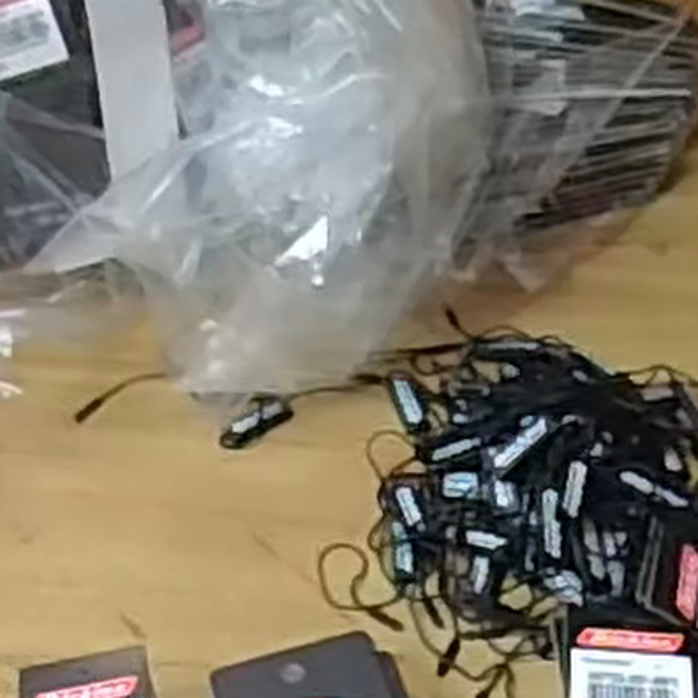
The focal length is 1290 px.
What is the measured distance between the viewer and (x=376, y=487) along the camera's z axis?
1.545 feet

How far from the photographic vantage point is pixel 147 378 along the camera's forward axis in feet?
1.717

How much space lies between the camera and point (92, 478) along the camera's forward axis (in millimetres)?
486

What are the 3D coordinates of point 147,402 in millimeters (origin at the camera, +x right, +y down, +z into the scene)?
(-81, 22, 513)

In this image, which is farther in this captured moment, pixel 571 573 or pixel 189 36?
pixel 189 36

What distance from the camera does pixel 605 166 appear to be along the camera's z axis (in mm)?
577

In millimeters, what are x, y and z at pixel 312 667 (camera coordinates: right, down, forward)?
(-11, 95, 382)

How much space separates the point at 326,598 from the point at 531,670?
72 mm

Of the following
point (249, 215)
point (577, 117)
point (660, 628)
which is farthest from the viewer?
point (577, 117)

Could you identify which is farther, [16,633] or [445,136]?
[445,136]

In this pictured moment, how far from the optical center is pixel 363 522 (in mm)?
458

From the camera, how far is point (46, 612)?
17.31 inches

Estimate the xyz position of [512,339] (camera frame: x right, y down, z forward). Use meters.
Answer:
(0.065, -0.004, 0.519)

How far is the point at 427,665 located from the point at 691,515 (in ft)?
0.331

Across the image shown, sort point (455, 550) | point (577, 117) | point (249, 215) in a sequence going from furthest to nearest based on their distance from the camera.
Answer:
point (577, 117) → point (249, 215) → point (455, 550)

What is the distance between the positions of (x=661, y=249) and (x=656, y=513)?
0.168 meters

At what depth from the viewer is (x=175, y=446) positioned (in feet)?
1.630

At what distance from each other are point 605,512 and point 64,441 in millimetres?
208

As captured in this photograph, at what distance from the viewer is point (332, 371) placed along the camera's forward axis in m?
0.498

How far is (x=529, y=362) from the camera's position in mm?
505

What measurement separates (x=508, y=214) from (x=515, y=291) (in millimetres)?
33

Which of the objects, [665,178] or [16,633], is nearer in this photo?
[16,633]
